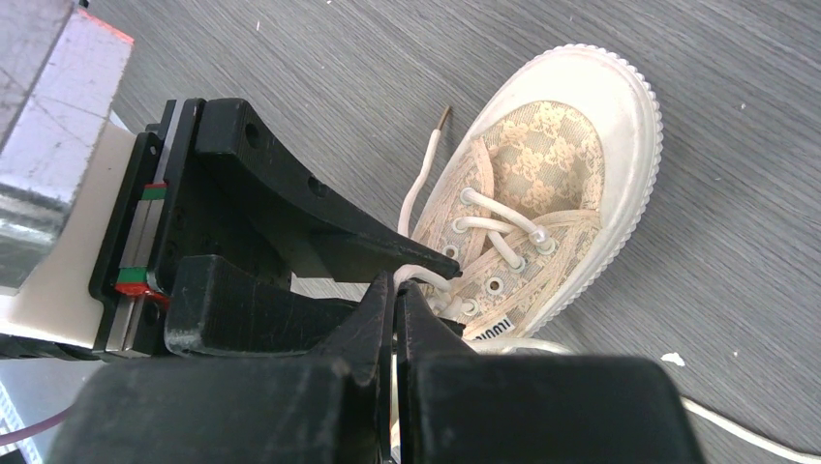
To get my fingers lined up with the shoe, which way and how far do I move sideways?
7.0 cm right
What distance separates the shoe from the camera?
~21.6 cm
